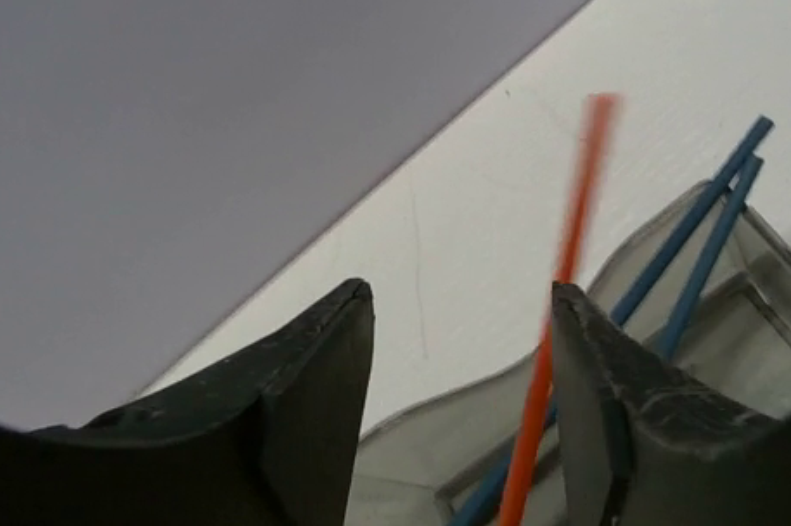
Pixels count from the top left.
The approach-axis offset between the TCP and the orange stick located at (603, 106) is 15 centimetres.
The orange stick located at (603, 106) is positioned to the gripper's right.
The gap from the gripper tips to the dark blue stick located at (480, 507) is around 13 centimetres.
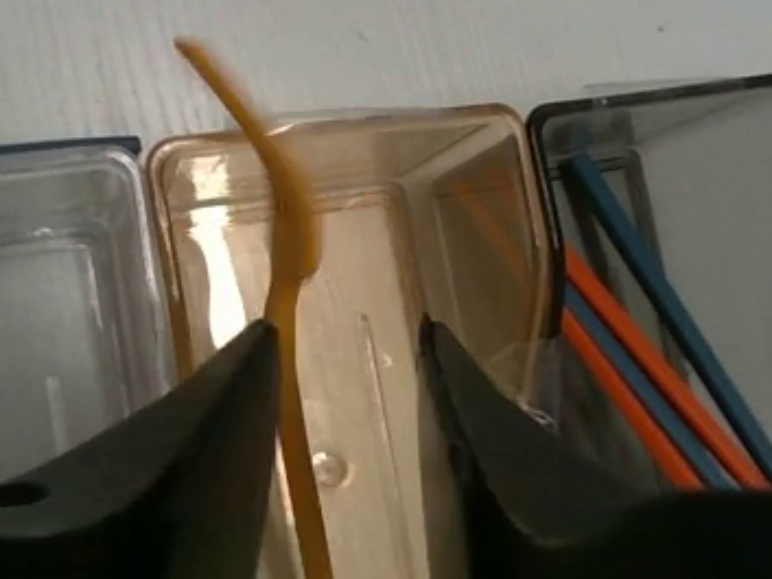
The approach-axis offset between the TCP and the amber bin located at (418, 191) is 8 centimetres.
The amber bin located at (418, 191) is positioned to the gripper's right.
